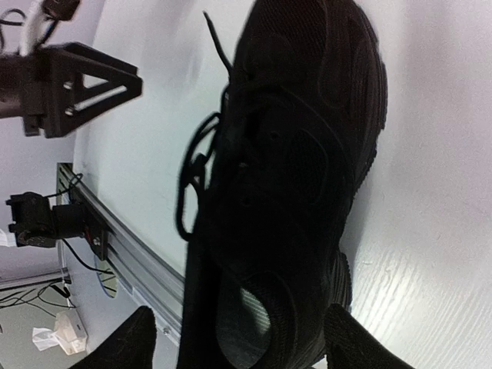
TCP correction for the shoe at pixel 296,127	2 centimeters right, 6 centimeters up
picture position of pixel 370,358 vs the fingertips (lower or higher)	lower
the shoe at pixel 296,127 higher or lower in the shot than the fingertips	higher
